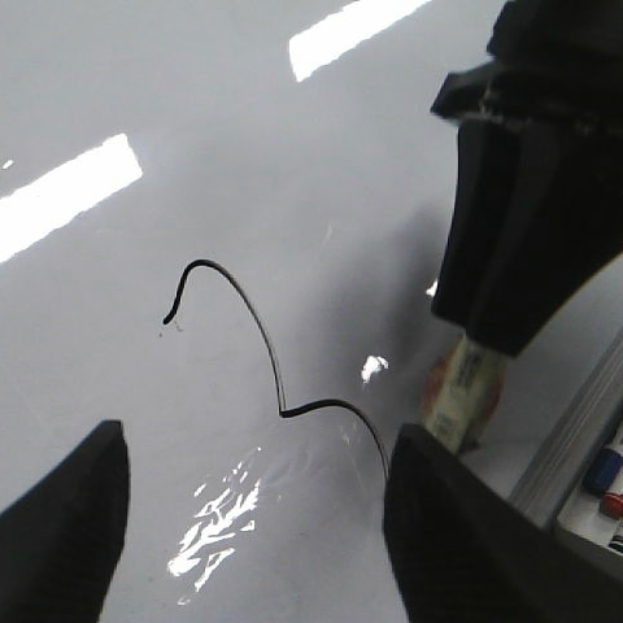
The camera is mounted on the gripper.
* **sideways offset of the marker at column 609, row 461 from fingertips:** 25.3 cm to the right
* **the marker at column 609, row 461 along-axis offset from the fingertips:** 28.5 cm
